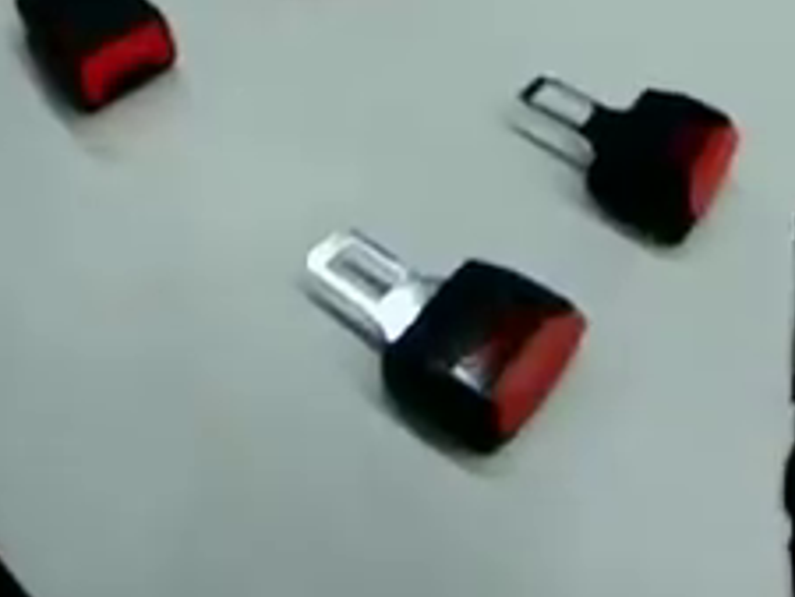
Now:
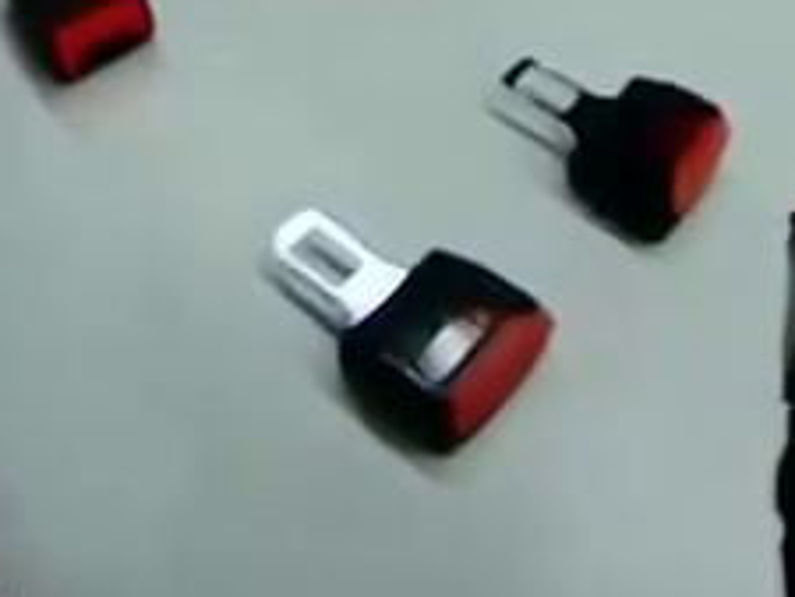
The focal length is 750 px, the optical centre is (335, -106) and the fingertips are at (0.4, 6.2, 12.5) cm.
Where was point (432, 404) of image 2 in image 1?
[481, 405]
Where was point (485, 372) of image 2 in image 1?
[526, 374]
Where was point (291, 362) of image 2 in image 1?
[333, 372]
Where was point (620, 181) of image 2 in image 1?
[639, 189]
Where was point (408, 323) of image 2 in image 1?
[450, 330]
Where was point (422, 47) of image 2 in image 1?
[436, 67]
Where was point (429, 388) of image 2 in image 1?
[478, 390]
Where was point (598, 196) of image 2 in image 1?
[618, 204]
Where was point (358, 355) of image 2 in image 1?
[402, 363]
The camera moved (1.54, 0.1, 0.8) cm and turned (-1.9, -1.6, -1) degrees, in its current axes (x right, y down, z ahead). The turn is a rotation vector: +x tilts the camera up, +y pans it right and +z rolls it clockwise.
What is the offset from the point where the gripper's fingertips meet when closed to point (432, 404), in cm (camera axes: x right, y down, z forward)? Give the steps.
Same point in image 1: (481, 405)
Lens distortion: too large to triangulate
Estimated depth ~ 16.0 cm
Right of the camera ~ 2.5 cm
Down from the camera ~ 13.2 cm
Offset = (right, down, depth) - fingertips = (2.5, 13.2, 16.0) - (0.4, 6.2, 12.5) = (2.1, 7.0, 3.5) cm
Between the fingers? no
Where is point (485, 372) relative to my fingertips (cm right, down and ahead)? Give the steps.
Same point in image 1: (526, 374)
Lens distortion: too large to triangulate
Estimated depth ~ 16.6 cm
Right of the camera ~ 4.0 cm
Down from the camera ~ 12.6 cm
Offset = (right, down, depth) - fingertips = (4.0, 12.6, 16.6) - (0.4, 6.2, 12.5) = (3.6, 6.4, 4.1) cm
Between the fingers? no
